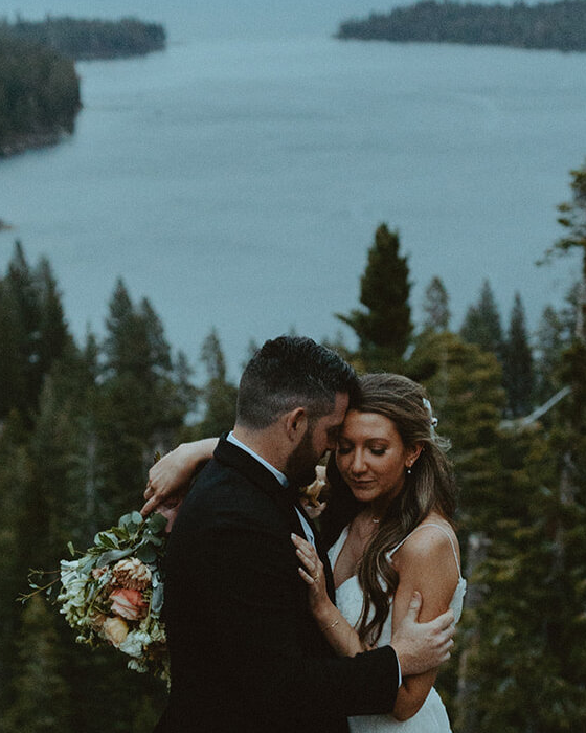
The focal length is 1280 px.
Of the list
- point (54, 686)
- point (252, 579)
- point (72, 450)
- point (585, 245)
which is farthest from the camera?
point (72, 450)

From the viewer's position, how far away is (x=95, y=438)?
159 feet

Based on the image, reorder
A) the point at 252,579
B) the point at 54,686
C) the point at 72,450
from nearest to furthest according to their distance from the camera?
the point at 252,579
the point at 54,686
the point at 72,450

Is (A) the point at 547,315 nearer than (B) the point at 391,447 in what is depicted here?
No

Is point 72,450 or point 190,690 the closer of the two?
point 190,690

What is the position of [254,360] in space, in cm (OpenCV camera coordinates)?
(-12, -2, 410)

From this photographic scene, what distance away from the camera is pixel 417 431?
4324 mm

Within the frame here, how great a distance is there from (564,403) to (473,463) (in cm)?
416

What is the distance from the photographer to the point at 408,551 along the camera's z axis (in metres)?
4.26

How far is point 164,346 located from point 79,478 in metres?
17.5

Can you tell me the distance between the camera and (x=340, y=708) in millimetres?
3810

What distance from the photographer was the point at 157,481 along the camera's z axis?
4.52m

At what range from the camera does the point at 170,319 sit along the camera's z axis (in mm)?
79525

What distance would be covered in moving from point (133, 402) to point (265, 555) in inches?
2050

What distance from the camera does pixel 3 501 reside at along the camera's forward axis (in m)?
50.8

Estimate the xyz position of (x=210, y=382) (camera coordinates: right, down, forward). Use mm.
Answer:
(-3216, 650, 50397)

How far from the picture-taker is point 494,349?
67762mm

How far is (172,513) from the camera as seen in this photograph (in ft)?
14.9

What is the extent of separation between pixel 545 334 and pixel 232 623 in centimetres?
5997

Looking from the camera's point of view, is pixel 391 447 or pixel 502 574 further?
pixel 502 574

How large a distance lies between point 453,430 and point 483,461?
2.12m

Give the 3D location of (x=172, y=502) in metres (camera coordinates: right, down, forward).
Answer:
(-0.43, 0.48, 4.55)

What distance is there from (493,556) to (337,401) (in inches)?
784
